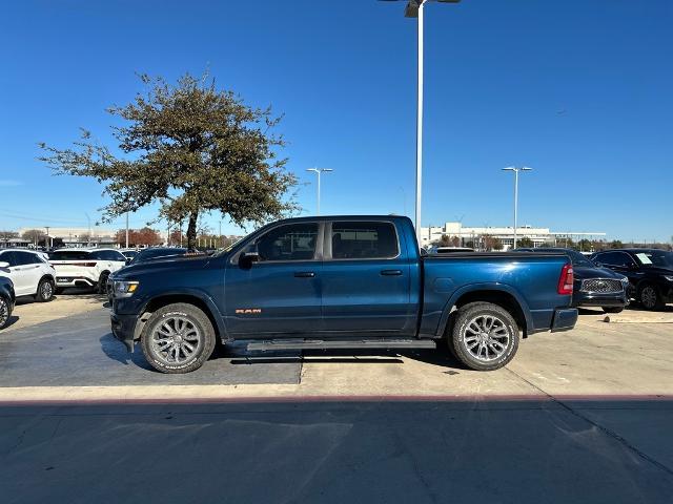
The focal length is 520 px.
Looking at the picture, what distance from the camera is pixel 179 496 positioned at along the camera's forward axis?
139 inches

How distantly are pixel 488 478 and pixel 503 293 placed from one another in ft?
11.5

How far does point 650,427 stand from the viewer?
475 centimetres

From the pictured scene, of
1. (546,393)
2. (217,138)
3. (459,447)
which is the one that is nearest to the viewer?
(459,447)

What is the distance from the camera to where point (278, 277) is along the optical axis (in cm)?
664

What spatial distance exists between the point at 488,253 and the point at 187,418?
4419 mm

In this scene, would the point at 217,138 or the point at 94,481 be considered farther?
the point at 217,138

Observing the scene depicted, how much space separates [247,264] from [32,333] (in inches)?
228

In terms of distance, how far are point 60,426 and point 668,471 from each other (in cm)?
510

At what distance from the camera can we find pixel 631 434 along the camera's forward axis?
4602 mm

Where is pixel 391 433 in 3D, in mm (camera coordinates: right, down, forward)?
(490, 1610, 4645)

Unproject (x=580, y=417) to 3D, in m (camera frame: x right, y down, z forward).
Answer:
(2.36, 1.60, 5.05)

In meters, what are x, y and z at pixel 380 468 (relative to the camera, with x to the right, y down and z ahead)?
(0.33, 1.64, 3.95)

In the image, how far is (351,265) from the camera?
6.70 m

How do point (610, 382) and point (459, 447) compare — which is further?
point (610, 382)

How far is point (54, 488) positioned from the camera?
3.65 m

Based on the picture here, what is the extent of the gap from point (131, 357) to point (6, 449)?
3381mm

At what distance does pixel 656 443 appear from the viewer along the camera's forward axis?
440cm

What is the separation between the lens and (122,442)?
4.46m

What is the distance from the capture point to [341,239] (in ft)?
22.5

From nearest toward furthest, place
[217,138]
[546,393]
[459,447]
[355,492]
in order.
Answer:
[355,492]
[459,447]
[546,393]
[217,138]

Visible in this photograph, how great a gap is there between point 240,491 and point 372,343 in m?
3.28

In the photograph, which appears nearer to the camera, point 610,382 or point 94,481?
point 94,481
